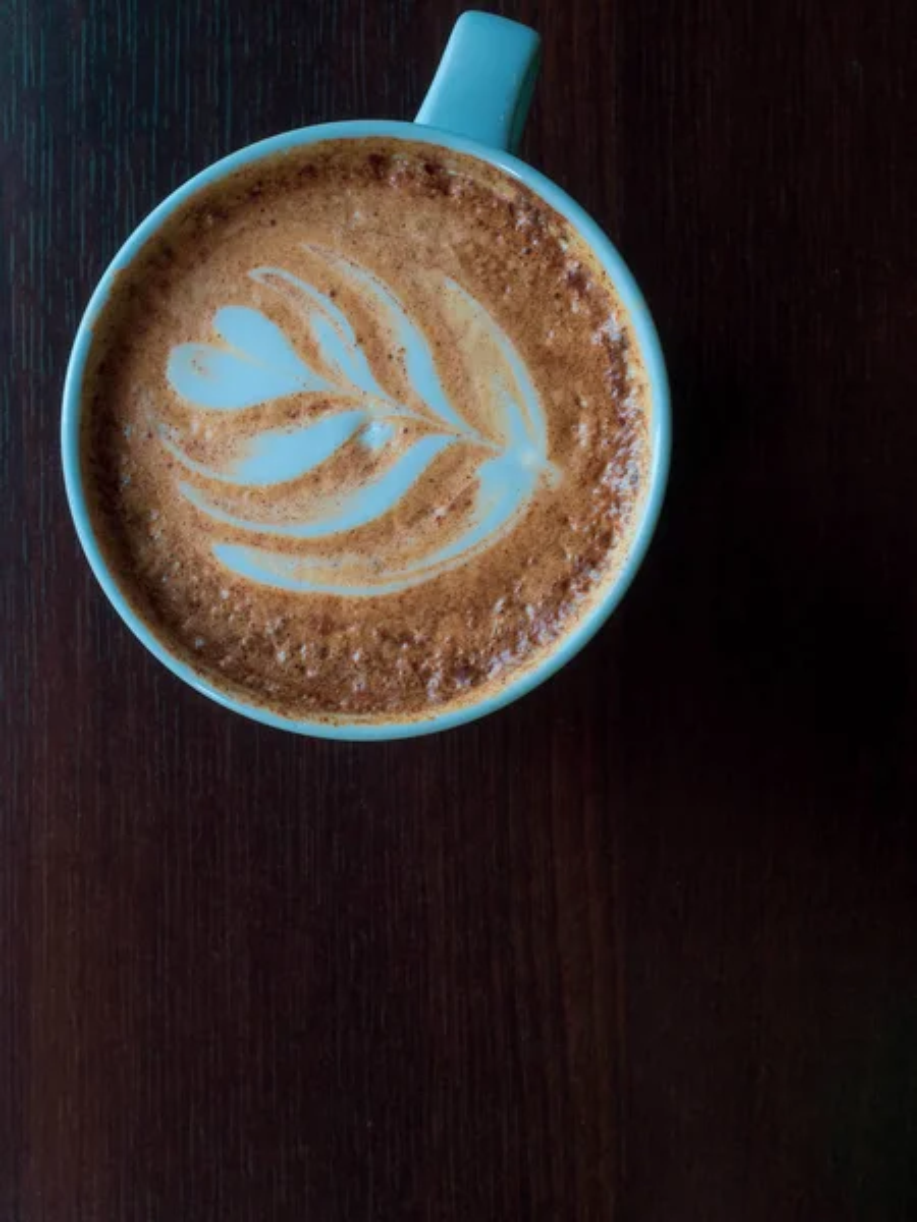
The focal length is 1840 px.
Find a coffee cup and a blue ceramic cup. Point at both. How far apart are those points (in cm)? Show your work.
Coffee cup: pixel (465, 135), depth ≈ 28.7 cm
Blue ceramic cup: pixel (471, 129), depth ≈ 28.7 cm
Offset across the image ≈ 0.1 cm
Depth offset = 28.7 − 28.7 = 0.0 cm
Total distance = √(offset across the image² + depth offset²) = √(0.1² + 0.0²) = 0.1 cm
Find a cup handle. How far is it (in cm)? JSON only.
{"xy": [483, 80], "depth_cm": 28.5}
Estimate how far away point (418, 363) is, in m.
0.294
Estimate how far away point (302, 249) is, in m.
0.297
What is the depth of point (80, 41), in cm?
33.3
